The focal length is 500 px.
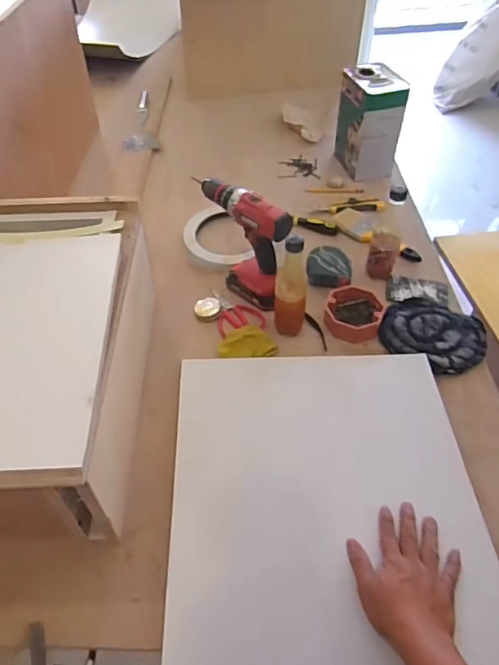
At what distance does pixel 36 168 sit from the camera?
3.437 feet

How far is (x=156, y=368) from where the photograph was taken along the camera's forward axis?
0.86 metres

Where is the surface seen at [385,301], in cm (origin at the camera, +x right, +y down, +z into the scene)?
(25.8, -6.8, 99.9)

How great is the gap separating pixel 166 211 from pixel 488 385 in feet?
2.48

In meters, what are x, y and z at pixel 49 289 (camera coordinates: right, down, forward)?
(-0.290, -0.064, 0.685)

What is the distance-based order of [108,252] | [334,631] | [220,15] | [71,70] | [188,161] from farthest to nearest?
[220,15] > [188,161] > [71,70] > [108,252] > [334,631]

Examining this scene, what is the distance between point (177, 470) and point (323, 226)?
0.63 metres

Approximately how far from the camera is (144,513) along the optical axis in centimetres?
71.8

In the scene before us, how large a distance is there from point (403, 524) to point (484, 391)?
0.29 m

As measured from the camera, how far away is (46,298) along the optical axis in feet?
2.21

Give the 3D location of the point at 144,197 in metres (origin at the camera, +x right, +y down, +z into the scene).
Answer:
(-0.264, -0.339, 1.186)

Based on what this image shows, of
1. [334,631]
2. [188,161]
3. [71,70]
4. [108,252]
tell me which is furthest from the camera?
[188,161]

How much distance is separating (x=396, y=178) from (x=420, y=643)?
103.0 cm

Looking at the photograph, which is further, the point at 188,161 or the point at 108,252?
the point at 188,161

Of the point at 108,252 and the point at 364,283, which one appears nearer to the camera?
the point at 108,252

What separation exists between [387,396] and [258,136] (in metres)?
0.88

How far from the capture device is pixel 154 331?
917mm

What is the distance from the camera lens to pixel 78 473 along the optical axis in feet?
1.69

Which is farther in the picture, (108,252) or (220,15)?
(220,15)

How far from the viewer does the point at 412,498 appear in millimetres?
721

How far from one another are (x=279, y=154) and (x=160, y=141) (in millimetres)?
351

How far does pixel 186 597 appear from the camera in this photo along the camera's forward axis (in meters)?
0.66

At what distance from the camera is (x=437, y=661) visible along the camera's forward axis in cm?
54.8
